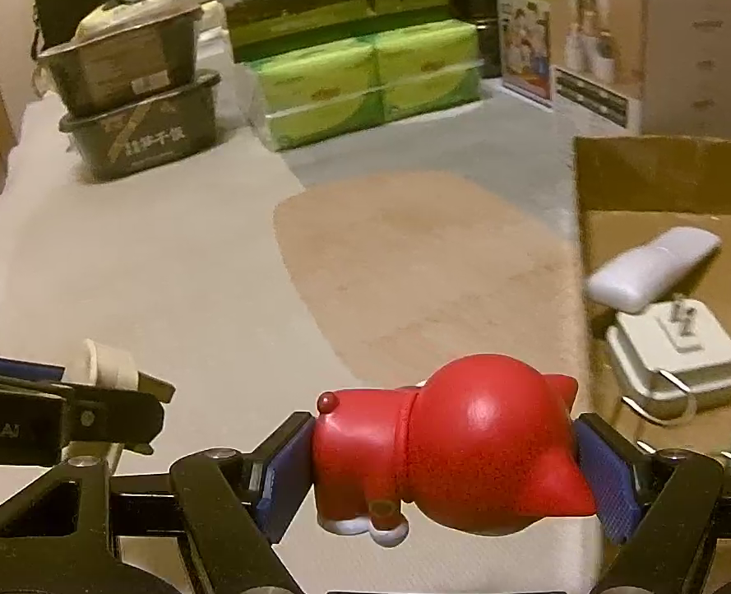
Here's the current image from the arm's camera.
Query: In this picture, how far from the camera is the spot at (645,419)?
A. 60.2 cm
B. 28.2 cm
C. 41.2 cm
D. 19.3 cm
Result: B
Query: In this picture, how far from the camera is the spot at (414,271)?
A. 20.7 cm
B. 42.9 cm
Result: B
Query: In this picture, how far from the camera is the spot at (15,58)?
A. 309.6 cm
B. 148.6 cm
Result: B
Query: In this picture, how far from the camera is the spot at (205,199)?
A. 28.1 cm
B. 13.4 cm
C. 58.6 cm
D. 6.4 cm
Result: C
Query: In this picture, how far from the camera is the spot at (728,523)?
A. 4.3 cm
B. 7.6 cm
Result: B
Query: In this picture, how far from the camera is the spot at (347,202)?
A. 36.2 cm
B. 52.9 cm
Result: B
